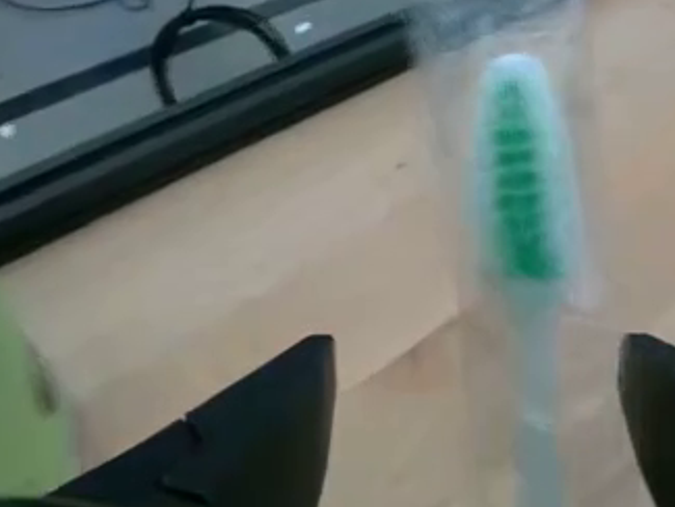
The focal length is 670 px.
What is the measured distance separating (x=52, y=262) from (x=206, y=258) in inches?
2.09

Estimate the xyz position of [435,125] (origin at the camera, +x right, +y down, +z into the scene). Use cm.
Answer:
(4.3, -5.6, 29.0)

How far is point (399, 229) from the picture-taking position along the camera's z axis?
256mm

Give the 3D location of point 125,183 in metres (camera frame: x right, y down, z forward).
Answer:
(-0.077, -0.026, 0.257)

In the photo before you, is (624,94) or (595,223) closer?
(595,223)

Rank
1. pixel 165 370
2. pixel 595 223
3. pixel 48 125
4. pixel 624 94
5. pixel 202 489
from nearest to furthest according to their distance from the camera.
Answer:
1. pixel 202 489
2. pixel 165 370
3. pixel 595 223
4. pixel 624 94
5. pixel 48 125

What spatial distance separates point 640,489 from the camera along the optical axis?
19.6 centimetres

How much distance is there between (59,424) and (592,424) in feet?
0.514

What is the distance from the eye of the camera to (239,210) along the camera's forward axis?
0.262 metres

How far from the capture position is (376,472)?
0.202 meters

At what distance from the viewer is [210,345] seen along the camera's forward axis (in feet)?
0.748

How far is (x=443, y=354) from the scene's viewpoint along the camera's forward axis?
0.736 feet

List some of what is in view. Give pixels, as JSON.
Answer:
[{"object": "clear wrapper", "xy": [522, 190]}]

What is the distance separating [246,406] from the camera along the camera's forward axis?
8.0 cm

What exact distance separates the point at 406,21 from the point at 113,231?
0.159 metres

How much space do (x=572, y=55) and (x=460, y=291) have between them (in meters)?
0.148

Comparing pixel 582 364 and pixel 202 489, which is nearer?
pixel 202 489

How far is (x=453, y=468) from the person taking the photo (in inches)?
7.94
